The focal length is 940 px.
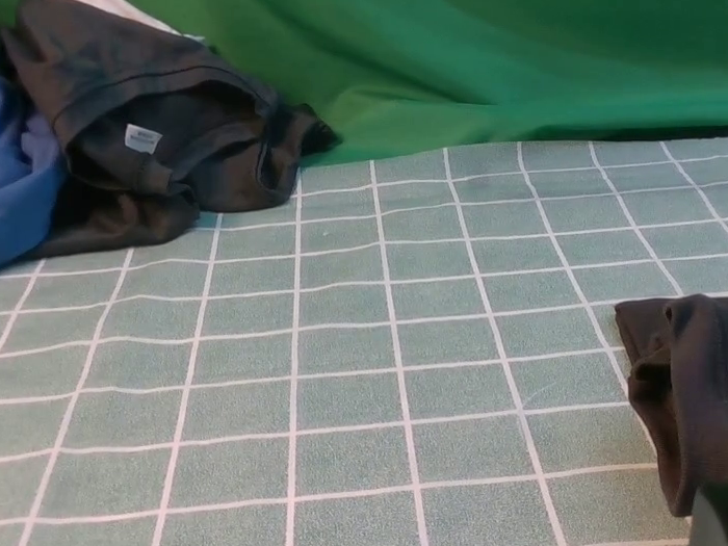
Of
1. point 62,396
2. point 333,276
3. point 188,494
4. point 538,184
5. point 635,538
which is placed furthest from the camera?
point 538,184

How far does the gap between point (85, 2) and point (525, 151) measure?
29.3cm

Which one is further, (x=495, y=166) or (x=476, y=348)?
(x=495, y=166)

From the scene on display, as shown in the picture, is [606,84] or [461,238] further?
[606,84]

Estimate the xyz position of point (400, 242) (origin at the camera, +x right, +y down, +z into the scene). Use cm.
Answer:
(2.1, -1.7, 53.4)

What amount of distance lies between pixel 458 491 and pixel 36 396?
20.1 centimetres

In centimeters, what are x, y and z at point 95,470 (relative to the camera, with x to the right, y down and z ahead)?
(-10.8, 8.0, 38.3)

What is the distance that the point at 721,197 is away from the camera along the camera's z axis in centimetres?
55.4

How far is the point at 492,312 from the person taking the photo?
463 mm

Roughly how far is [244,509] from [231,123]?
12.40 inches

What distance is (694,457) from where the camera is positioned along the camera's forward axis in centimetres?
28.9

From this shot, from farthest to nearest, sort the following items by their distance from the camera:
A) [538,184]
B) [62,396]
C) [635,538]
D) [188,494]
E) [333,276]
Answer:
[538,184] → [333,276] → [62,396] → [188,494] → [635,538]

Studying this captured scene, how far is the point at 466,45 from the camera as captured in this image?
2.100 feet

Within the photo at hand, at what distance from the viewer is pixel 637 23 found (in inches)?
25.09

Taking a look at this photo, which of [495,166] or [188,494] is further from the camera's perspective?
[495,166]

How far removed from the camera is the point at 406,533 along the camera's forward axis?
33.8cm

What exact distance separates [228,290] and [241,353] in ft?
0.202

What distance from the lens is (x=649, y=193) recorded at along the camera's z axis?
56.6 centimetres

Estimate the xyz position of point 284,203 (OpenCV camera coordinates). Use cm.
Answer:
(-5.0, -4.3, 59.2)

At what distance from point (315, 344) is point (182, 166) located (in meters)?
0.180

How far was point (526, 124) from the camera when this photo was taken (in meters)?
0.630

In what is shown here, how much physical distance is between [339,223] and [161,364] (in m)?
0.159

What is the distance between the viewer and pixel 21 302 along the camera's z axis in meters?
0.507
